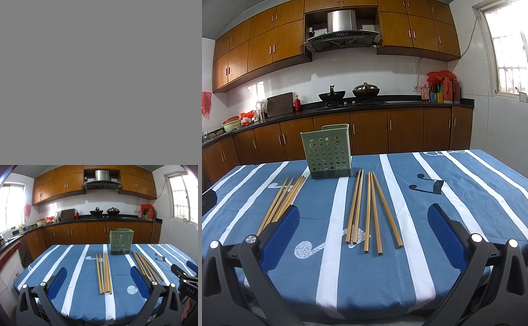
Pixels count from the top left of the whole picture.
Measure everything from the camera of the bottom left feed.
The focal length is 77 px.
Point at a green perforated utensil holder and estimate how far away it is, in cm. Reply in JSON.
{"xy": [120, 242], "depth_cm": 42.0}
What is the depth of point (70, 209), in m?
1.86
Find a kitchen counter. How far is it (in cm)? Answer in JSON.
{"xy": [99, 219], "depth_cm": 146.6}
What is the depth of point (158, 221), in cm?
160.1
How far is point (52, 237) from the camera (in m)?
1.56
